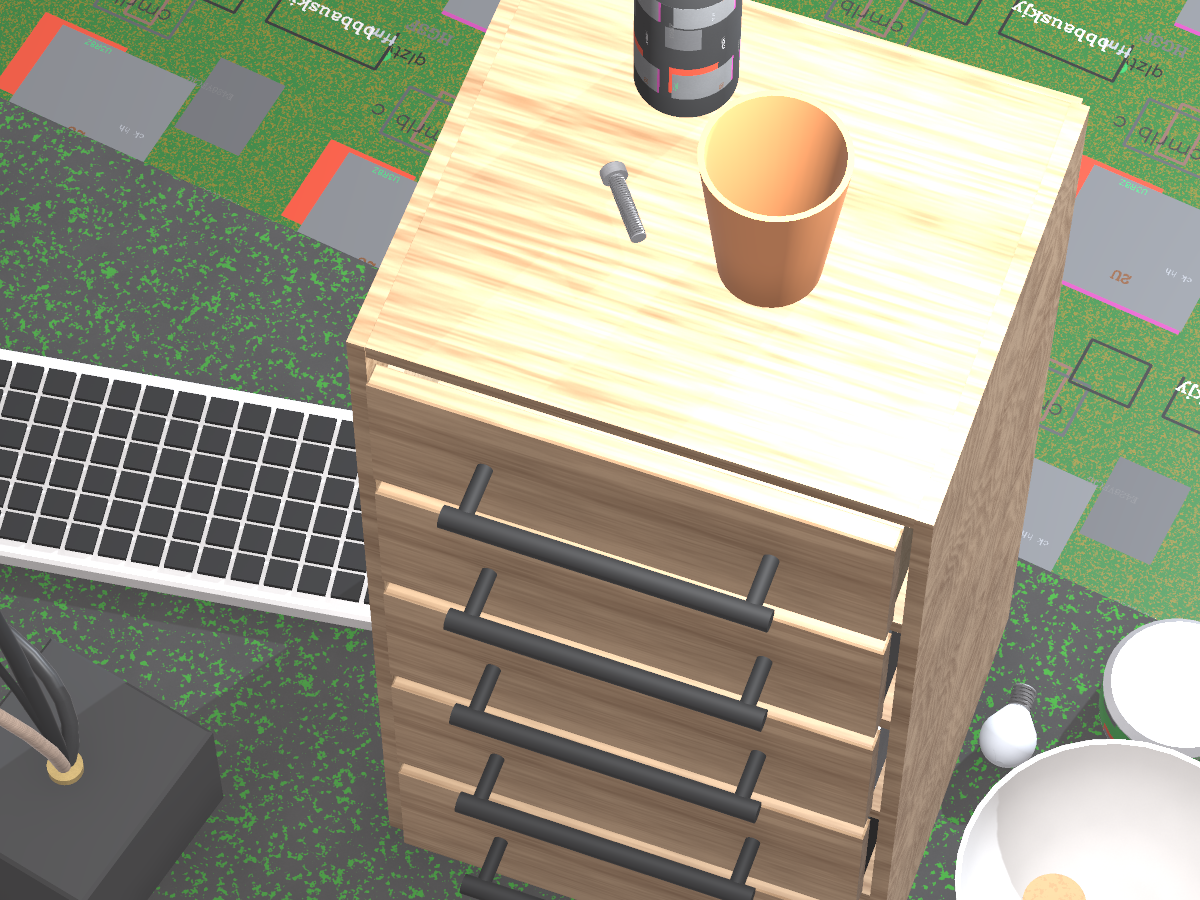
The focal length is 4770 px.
Out of the keyboard seen at (181, 489) and the bolt seen at (623, 199), which is closer in?
bolt
Which one is farther, camera-wise: the cup seen at (773, 192) or the bulb seen at (1010, 730)?
bulb
Is the point at (299, 793) farther from the camera than the point at (681, 626)?
Yes
What distance separates the point at (41, 805) from the camera in feet? Round it. Digits only.
8
Give an estimate of the distance between the keyboard seen at (181, 489) and the bolt seen at (623, 199). (in feet) Round it. Digits only.
2
The point at (1037, 789) is how far from the camera in feet? Round it. Digits only.
8
How far from the camera would you say the point at (1157, 829) is in feet? Round it. Digits only.
8
depth of the point at (35, 389)
(in feet) Round it. Digits only.
9
